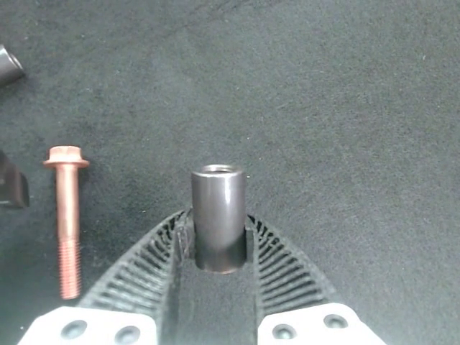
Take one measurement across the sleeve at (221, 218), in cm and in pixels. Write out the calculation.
Real span ≈ 1.9 cm
Edge pixels: (193, 219), (244, 218)
Span in the image = √((244 − 193)² + (219 − 218)²) = 51 px
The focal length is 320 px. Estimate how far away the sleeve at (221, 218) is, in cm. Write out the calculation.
Distance = focal length × real span / span in the image = 320 × 1.9 / 51 = 11.9 cm
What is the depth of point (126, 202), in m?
0.17
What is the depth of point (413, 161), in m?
0.19
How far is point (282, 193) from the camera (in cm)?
18.2
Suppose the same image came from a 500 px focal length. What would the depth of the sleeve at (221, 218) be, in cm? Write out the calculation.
Distance = focal length × real span / span in the image = 500 × 1.9 / 51 = 18.6 cm
